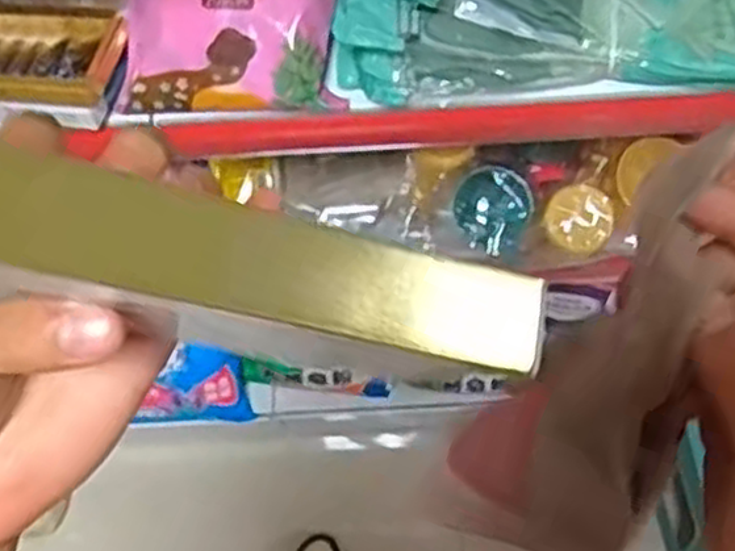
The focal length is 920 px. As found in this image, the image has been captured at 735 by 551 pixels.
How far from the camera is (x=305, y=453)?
5.365 ft

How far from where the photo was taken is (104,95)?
2.868 ft

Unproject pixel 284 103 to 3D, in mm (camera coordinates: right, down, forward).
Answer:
(-75, -157, 851)

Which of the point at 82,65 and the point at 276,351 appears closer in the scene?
the point at 82,65

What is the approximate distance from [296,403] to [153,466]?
31.4 cm

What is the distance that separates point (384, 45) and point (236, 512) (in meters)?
1.066

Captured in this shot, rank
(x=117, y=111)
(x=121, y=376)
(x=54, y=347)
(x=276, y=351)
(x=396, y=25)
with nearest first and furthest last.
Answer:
(x=54, y=347) → (x=121, y=376) → (x=396, y=25) → (x=117, y=111) → (x=276, y=351)

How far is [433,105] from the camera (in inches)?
33.28

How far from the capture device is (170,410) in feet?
4.903

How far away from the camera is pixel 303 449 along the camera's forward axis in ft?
5.375

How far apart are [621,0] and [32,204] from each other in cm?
75.7

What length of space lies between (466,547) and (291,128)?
3.077ft

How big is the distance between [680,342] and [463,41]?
1.918 feet

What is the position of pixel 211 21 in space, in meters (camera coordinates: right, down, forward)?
(-0.140, -0.227, 0.840)

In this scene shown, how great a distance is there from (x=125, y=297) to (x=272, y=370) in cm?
122.6

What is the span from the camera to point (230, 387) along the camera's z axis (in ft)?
4.833

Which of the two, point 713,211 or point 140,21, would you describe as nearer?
point 713,211

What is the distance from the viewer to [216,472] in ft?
5.398

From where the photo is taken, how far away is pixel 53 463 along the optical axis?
0.999ft

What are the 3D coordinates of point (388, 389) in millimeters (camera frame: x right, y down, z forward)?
(35, 188, 1507)

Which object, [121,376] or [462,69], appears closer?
[121,376]

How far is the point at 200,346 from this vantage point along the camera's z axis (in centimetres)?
141.6

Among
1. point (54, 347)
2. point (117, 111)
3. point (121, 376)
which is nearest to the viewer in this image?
point (54, 347)
